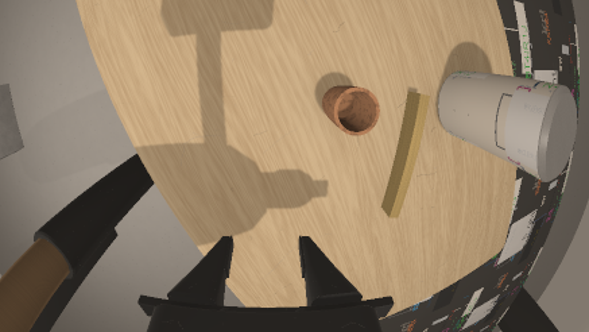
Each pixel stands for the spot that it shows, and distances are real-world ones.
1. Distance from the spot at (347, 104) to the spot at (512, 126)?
0.13 m
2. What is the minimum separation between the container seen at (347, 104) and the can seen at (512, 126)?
0.08 m
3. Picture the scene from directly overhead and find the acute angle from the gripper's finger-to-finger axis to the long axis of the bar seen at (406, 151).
84°
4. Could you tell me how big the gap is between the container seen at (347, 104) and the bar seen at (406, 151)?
0.05 m
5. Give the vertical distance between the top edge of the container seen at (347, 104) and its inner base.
0.04 m
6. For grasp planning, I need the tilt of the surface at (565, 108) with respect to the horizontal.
0°
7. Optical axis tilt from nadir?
22°
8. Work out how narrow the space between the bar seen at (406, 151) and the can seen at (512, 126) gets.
0.02 m
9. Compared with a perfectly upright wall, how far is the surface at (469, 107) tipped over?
0°
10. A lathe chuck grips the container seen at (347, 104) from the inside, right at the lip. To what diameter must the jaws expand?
0.03 m
